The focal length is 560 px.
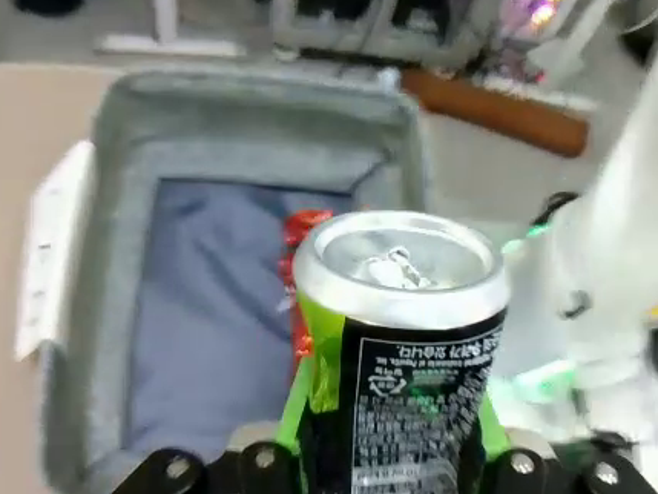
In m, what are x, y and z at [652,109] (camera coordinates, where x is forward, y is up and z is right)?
(0.268, 0.078, 0.180)

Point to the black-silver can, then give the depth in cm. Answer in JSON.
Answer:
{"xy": [394, 393], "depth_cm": 10.9}

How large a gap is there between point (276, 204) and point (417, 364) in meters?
0.356

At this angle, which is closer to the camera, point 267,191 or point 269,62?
point 267,191

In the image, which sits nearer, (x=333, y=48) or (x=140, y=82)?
(x=140, y=82)

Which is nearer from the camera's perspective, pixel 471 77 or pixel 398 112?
pixel 398 112

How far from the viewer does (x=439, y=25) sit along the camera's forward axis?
1339 millimetres

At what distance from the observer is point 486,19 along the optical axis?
1.259 meters

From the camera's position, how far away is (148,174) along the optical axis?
1.403 feet

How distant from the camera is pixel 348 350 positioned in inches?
4.21

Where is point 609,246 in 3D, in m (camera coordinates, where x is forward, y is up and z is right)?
(0.316, 0.001, 0.174)

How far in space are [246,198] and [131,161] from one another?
0.099m

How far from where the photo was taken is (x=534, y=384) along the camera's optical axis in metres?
0.439

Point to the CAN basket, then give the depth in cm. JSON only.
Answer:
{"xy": [240, 129], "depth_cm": 41.6}

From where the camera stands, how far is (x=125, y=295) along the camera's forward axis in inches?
15.74

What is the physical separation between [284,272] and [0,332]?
0.223 meters

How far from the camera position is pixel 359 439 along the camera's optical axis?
4.51 inches

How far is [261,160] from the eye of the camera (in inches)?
16.99

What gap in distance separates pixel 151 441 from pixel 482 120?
1207mm
